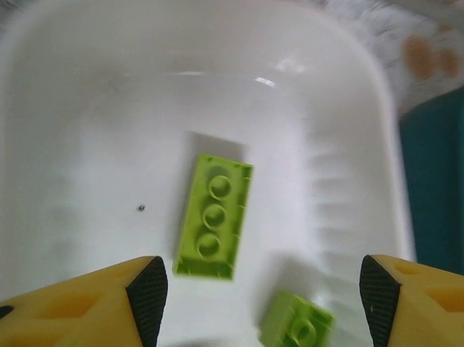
Q: lateral offset of the long lime green lego at (213, 216) from the end effector's fingertips. Use centimeters. Answer in JSON. Positive means right. -> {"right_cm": -2.6}
What's the approach-axis offset to the long lime green lego at (213, 216) from the fingertips in centimeters? Answer in JSON. -> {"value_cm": 6.8}
